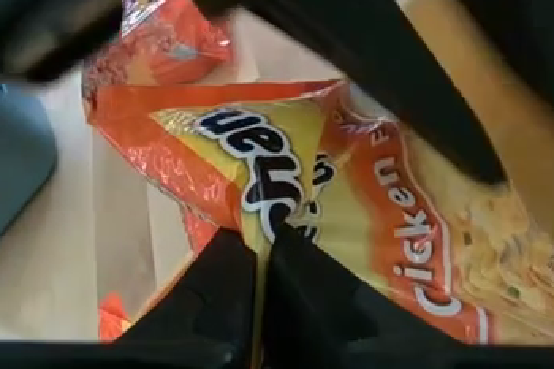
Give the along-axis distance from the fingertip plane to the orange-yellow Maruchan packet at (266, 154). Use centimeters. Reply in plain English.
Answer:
Projected onto the approach axis, the distance from the fingertips to the orange-yellow Maruchan packet at (266, 154) comes to 1.0 cm.
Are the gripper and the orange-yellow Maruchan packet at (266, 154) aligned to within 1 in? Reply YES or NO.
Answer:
YES.
